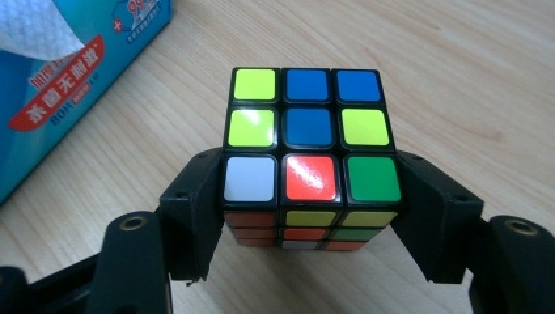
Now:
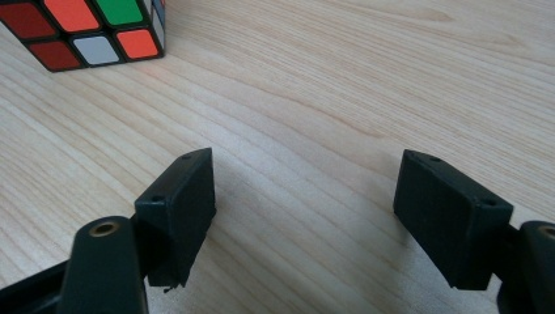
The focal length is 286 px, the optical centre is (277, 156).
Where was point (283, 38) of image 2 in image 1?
hidden
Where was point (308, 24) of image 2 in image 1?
hidden
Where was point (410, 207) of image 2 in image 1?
on the gripper
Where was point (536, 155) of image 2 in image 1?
out of view
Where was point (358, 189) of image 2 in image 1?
out of view
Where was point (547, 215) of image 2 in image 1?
out of view
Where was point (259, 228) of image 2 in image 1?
out of view
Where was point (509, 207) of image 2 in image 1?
on the gripper
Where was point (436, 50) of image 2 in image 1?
out of view
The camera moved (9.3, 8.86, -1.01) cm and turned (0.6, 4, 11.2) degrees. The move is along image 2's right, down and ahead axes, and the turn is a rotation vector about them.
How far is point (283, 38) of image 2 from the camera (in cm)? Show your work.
Same point in image 1: hidden, so can't triangulate
Estimated depth ~ 15.0 cm
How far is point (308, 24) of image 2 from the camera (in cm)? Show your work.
Same point in image 1: hidden, so can't triangulate
Estimated depth ~ 15.6 cm
